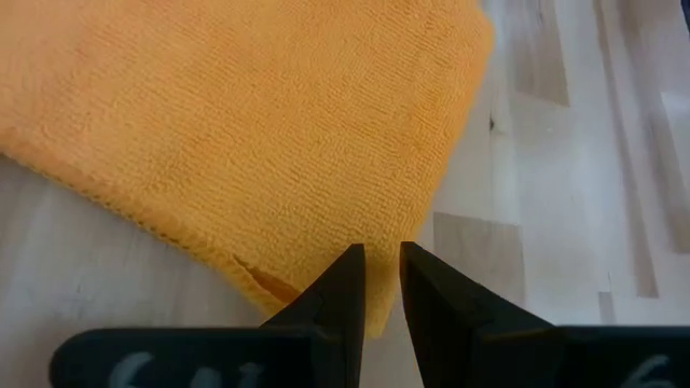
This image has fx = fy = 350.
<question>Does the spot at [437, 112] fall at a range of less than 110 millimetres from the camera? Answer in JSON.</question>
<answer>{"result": false}</answer>
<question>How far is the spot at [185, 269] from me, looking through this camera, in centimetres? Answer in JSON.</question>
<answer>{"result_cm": 10.9}</answer>
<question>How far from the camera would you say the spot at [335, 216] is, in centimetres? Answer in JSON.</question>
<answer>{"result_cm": 12.1}</answer>
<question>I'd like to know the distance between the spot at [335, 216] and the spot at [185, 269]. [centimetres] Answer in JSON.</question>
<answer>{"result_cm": 5.1}</answer>
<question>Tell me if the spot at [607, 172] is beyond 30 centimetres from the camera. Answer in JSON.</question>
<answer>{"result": false}</answer>
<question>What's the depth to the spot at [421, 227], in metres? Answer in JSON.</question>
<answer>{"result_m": 0.142}</answer>
